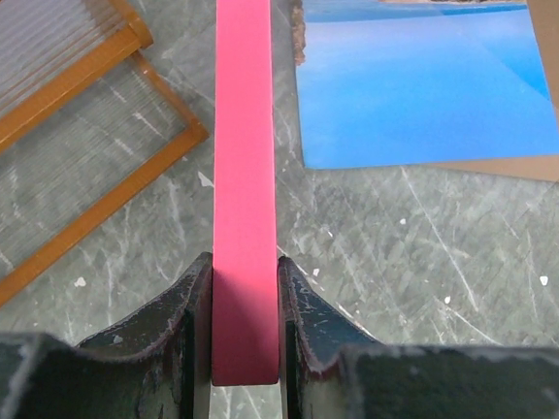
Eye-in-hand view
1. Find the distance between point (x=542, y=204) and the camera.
47.5 centimetres, roughly.
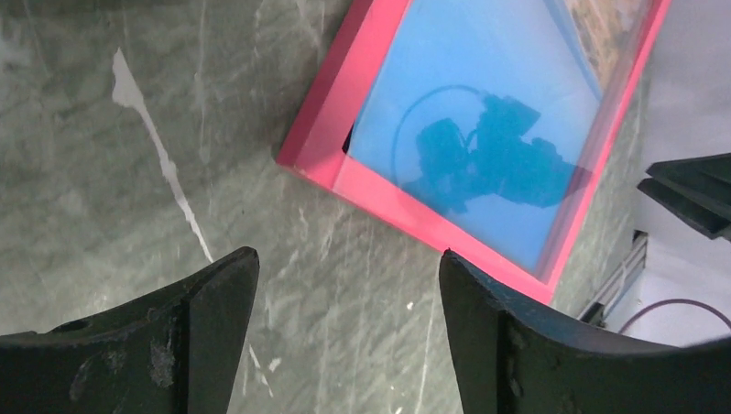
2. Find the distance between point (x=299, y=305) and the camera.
23.2 centimetres, roughly.
